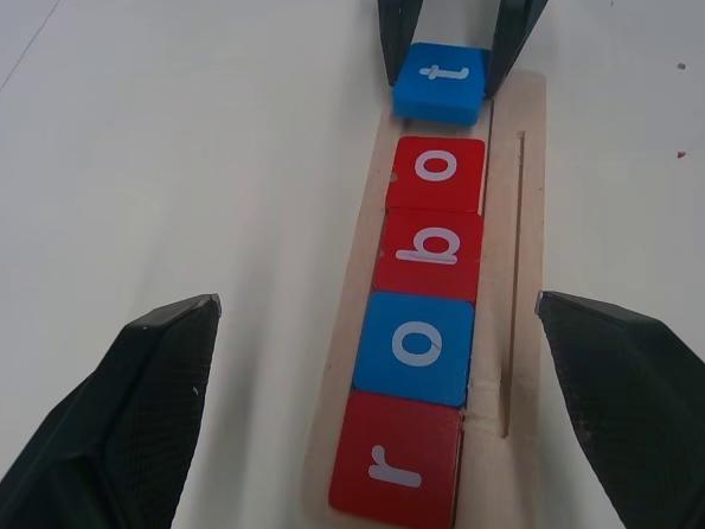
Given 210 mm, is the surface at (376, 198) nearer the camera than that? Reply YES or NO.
YES.

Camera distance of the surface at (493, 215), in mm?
153 mm.

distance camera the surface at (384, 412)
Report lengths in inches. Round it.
4 in.

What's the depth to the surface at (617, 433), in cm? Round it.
7 cm.

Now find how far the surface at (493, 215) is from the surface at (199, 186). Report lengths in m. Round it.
0.11 m.

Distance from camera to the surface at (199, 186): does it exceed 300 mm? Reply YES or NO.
NO.

